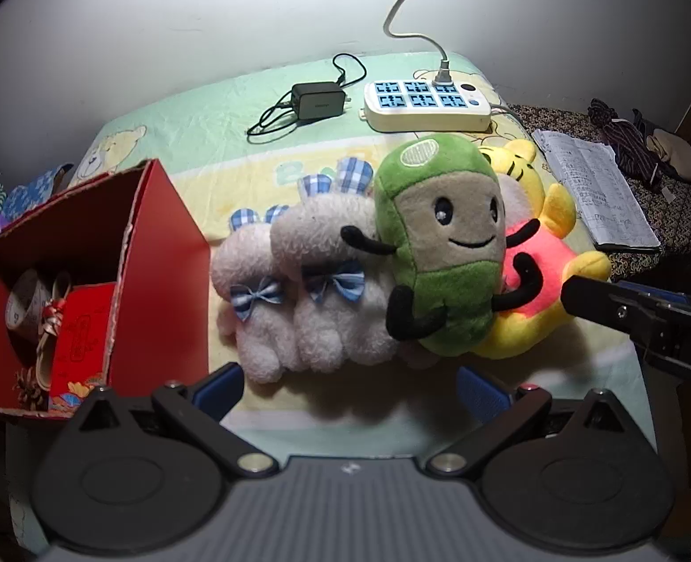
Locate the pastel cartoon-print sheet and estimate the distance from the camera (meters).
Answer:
(188, 119), 0.453 meters

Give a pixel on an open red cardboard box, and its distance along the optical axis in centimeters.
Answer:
(166,257), 21.8 centimeters

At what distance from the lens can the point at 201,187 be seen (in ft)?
1.206

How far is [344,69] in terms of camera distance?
1.583ft

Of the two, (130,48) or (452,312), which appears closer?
(452,312)

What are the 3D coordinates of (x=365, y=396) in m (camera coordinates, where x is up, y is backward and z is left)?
(-0.089, -0.243, -0.015)

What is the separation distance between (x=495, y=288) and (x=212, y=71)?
2.019 ft

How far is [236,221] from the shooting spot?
30.1 cm

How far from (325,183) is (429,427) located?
20.8 centimetres

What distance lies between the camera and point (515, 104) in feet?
2.041

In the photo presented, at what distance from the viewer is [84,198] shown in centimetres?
21.3

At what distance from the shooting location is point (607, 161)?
0.512 meters

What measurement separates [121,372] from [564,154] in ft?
2.383

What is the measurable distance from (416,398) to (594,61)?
2.806 feet

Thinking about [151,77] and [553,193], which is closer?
[553,193]

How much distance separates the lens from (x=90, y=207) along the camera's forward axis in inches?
8.72

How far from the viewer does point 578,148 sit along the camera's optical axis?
1.731 feet

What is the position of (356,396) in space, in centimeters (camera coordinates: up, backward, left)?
(-8.9, -24.3, -0.8)

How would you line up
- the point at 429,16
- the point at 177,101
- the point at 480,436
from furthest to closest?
the point at 177,101 > the point at 429,16 > the point at 480,436
